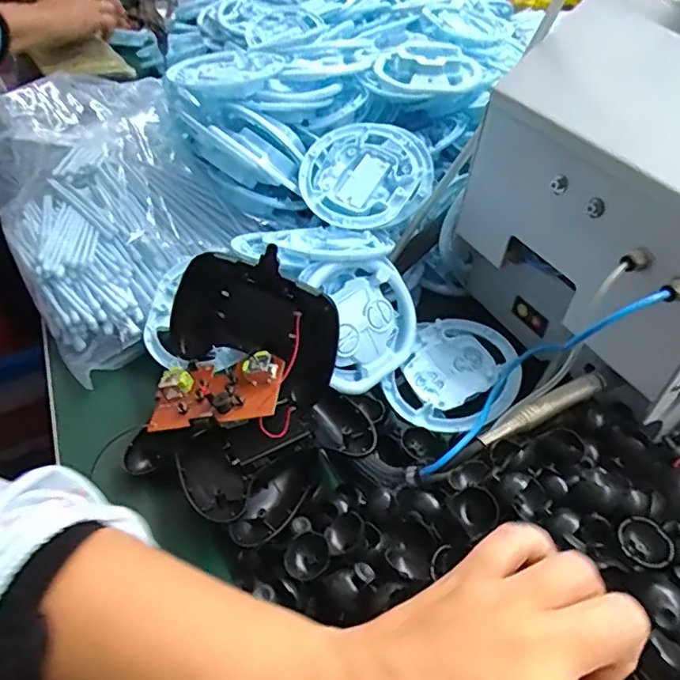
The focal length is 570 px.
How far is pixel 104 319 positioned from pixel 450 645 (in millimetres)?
375

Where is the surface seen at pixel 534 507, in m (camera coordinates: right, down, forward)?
(0.112, 0.096, 0.327)

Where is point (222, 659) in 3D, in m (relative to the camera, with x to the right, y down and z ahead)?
(-0.040, 0.109, 0.194)

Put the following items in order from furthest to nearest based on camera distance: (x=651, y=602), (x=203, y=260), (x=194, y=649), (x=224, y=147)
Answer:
(x=224, y=147) > (x=203, y=260) > (x=651, y=602) > (x=194, y=649)

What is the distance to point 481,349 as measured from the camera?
0.457 m

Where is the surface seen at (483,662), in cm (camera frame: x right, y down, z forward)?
(4.6, 10.3, 18.2)

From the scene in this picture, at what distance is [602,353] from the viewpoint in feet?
1.309

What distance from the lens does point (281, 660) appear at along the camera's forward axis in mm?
194

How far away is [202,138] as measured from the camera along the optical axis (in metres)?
0.500

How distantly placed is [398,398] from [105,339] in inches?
9.10

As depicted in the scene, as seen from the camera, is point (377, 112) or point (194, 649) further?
point (377, 112)

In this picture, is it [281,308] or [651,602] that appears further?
[281,308]

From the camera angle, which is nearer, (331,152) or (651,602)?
(651,602)

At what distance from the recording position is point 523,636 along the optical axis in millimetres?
188

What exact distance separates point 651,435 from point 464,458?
14.7cm

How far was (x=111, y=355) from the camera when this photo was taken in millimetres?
445

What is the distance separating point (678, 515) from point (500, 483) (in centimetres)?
10.7

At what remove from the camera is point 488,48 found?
748 mm

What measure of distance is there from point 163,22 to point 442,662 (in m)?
0.878

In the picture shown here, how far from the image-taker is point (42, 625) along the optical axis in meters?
0.196

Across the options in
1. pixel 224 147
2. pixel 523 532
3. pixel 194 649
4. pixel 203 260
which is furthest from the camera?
pixel 224 147

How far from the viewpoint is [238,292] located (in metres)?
0.402

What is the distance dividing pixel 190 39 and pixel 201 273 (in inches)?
31.60
